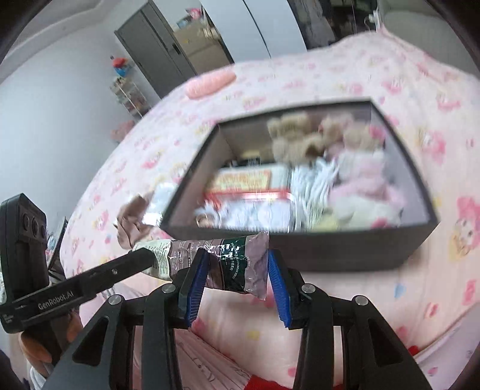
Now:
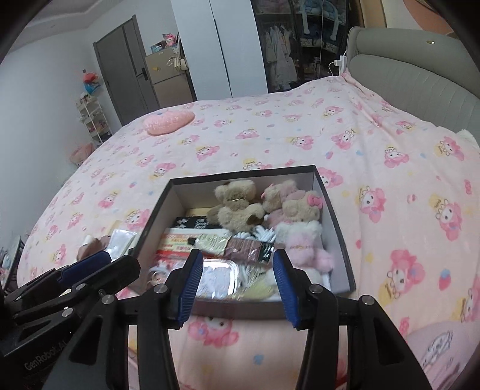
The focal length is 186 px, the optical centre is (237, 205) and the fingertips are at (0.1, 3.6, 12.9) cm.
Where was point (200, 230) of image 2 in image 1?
[252, 168]
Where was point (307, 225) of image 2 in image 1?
[374, 154]
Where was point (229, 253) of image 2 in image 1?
[287, 185]
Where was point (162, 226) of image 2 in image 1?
[209, 167]
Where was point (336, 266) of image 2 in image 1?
[408, 201]
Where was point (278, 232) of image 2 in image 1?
[343, 159]
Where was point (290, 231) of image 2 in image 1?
[356, 158]
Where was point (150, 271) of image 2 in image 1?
[195, 212]
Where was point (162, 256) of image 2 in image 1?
[210, 198]
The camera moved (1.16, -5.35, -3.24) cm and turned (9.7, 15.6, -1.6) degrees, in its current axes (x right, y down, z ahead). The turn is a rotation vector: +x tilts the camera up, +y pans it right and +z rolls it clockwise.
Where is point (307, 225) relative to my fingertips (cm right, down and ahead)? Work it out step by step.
Match in image 1: (374, 154)
Lens distortion: too large to triangulate
Depth: about 25.2 cm
Right of the camera: about 10.1 cm
Down from the camera: about 2.9 cm
Offset = (right, down, depth) - fingertips = (10.1, 2.9, 25.2) - (0.1, 3.6, 12.9) = (10.0, -0.7, 12.3) cm
Would closing now pinch that exact spot? no
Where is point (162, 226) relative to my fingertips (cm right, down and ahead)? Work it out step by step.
Match in image 1: (209, 167)
Lens distortion: too large to triangulate
Depth: about 32.6 cm
Right of the camera: about -14.1 cm
Down from the camera: about 3.9 cm
Offset = (right, down, depth) - fingertips = (-14.1, 3.9, 32.6) - (0.1, 3.6, 12.9) = (-14.2, 0.3, 19.7) cm
Would closing now pinch that exact spot? no
